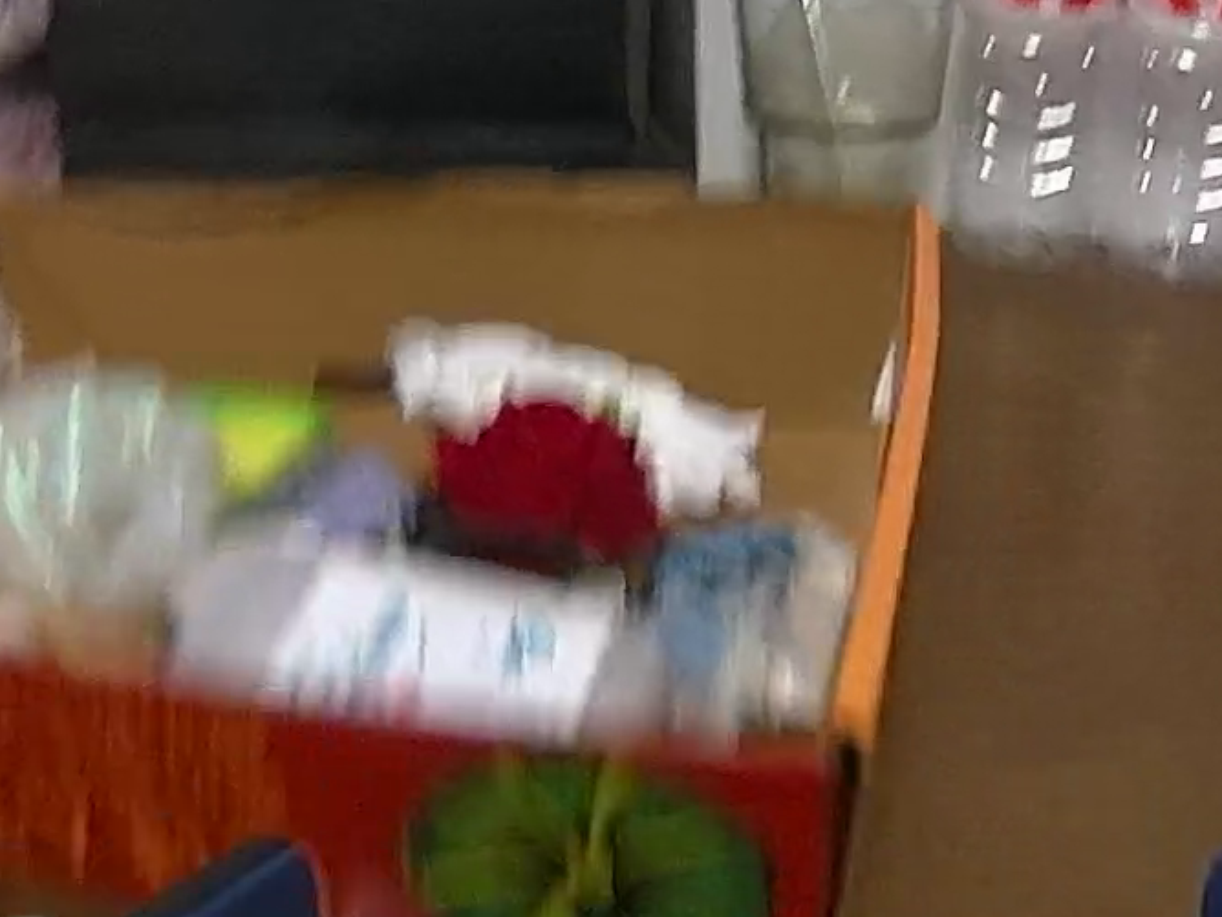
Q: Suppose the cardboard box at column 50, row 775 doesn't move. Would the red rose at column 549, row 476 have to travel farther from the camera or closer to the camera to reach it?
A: closer
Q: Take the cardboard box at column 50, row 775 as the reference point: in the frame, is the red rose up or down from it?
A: up
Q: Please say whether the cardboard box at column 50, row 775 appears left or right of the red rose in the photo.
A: left
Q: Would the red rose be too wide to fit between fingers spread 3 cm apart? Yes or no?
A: yes
